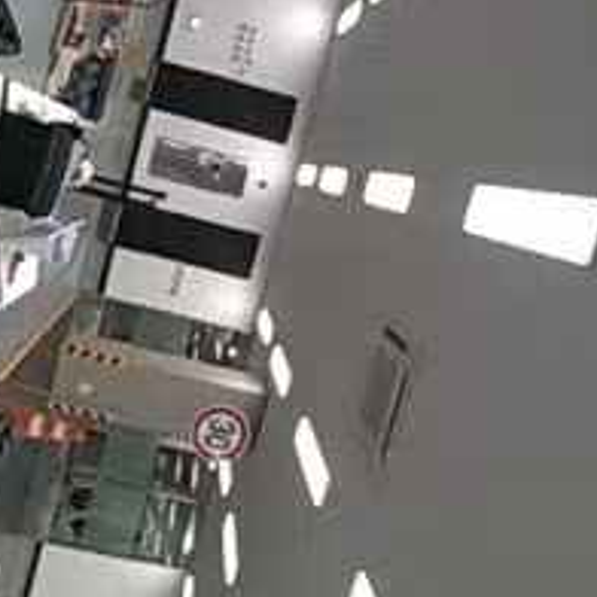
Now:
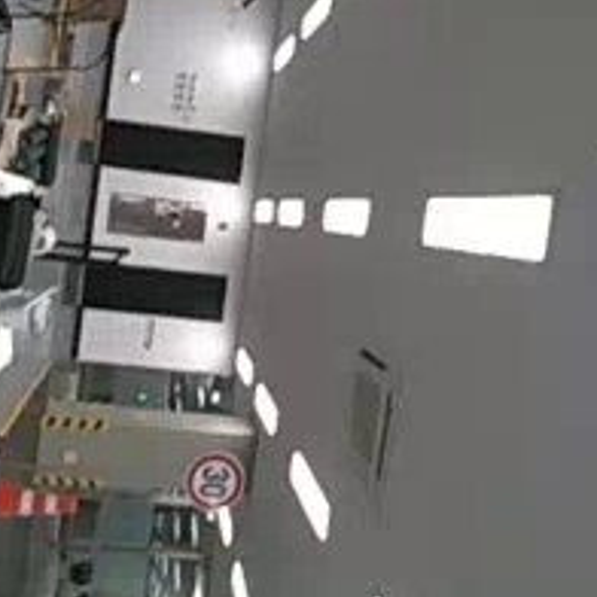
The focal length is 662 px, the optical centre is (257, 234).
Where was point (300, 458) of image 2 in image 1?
[306, 424]
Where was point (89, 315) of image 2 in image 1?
[120, 253]
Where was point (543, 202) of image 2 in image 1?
[596, 205]
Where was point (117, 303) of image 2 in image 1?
[148, 245]
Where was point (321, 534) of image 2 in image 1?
[317, 502]
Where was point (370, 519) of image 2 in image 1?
[367, 494]
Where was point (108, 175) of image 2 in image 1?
[155, 117]
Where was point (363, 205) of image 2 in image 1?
[408, 183]
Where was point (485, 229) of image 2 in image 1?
[531, 224]
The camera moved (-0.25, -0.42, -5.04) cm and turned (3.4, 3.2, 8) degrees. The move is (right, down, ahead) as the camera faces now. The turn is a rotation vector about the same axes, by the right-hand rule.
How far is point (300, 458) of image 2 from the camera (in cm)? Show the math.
In image 1: (306, 424)
Lens distortion: small
With the camera's turn undone = (306, 424) rotated by (-3.4, -3.2, -8) degrees = (299, 460)
Parallax in y = 460 - 458 = 2 px, too small to triangulate
Depth by eye ≈ 576.4 cm
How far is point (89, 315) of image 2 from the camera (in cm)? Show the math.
In image 1: (120, 253)
Lens distortion: small
With the camera's turn undone = (120, 253) rotated by (-3.4, -3.2, -8) degrees = (87, 315)
Parallax in x = 87 - 89 = -2 px, too small to triangulate
Depth by eye ≈ 943.6 cm
